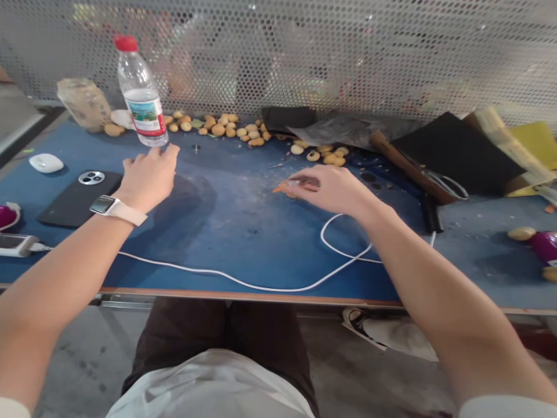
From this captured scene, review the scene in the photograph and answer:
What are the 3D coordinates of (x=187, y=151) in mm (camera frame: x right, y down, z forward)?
(-200, -171, 478)

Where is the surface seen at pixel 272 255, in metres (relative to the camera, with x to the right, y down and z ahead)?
(-0.010, 0.096, 0.344)

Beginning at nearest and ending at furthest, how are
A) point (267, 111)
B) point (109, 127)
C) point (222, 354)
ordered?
point (222, 354), point (109, 127), point (267, 111)

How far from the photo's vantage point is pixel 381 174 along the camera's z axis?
0.55m

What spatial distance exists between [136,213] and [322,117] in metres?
0.52

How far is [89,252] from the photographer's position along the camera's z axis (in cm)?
22.4

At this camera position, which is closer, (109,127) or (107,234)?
(107,234)

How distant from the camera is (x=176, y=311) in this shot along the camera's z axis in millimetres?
453

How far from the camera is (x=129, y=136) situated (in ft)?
1.59

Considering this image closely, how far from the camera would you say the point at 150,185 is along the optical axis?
0.29m

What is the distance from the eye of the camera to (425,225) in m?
0.48

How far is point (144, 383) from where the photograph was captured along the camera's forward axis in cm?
33.9

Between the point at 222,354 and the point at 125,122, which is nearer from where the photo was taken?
the point at 222,354

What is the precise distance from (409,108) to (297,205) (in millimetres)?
615

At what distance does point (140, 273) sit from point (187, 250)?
79mm

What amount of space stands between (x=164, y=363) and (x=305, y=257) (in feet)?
1.32

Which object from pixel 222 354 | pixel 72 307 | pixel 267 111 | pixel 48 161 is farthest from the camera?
pixel 267 111

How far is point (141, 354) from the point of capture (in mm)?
386

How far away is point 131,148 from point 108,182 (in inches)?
5.69

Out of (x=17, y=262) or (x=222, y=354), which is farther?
(x=222, y=354)

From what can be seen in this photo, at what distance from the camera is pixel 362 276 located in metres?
0.36

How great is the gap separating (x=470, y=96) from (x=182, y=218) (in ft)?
3.00

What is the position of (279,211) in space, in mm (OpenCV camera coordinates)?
(-1, 6, 418)
